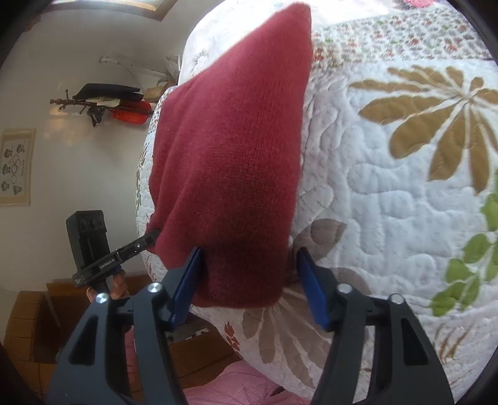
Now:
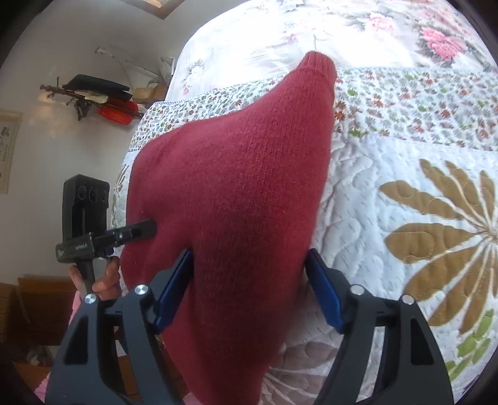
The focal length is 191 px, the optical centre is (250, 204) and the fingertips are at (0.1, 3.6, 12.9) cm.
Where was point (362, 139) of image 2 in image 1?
[338, 68]
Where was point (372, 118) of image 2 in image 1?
[347, 54]
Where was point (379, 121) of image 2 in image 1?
[353, 55]
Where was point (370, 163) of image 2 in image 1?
[342, 77]
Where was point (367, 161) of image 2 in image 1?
[340, 76]
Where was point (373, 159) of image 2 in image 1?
[345, 74]
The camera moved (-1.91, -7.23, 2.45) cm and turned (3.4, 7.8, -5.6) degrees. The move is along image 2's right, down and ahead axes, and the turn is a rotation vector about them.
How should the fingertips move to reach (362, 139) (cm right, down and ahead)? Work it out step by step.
In image 1: (338, 68)
Lens distortion: too large to triangulate
Estimated depth ≈ 15.8 cm
Right of the camera ≈ 11.1 cm
Down from the camera ≈ -6.5 cm
Offset = (right, down, depth) - fingertips = (11.1, -6.5, 15.8) - (0.1, 3.6, 12.9) = (11.0, -10.1, 2.9) cm
If I closed now, would that point be between the fingertips? no
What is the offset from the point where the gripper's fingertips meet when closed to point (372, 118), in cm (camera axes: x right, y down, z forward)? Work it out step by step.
In image 1: (347, 54)
Lens distortion: too large to triangulate
Estimated depth ≈ 16.4 cm
Right of the camera ≈ 13.6 cm
Down from the camera ≈ -9.5 cm
Offset = (right, down, depth) - fingertips = (13.6, -9.5, 16.4) - (0.1, 3.6, 12.9) = (13.5, -13.1, 3.5) cm
If I closed now, would that point be between the fingertips? no
